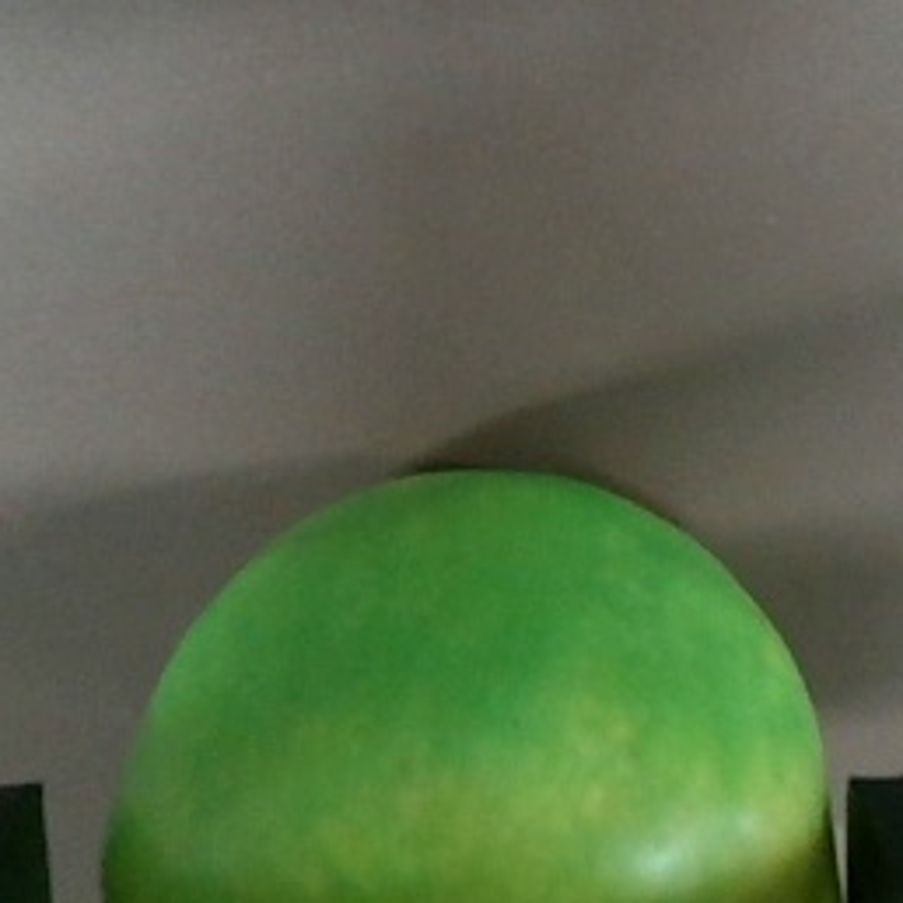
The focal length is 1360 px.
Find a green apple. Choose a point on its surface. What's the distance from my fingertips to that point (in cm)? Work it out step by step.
Where the fingertips would meet: pixel (447, 806), depth ≈ 16.4 cm
Green apple: pixel (470, 869), depth ≈ 12.3 cm
Forward = object depth - fingertip depth = 12.3 - 16.4 = -4.1 cm
Right of the fingertips ≈ 0.5 cm
Down from the fingertips ≈ -0.9 cm
Straight-line distance = √(forward² + right² + down²) = √((-4.1)² + 0.5² + (-0.9)²) = 4.2 cm
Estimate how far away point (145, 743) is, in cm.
14.2
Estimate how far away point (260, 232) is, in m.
0.162
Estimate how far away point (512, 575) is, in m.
0.142
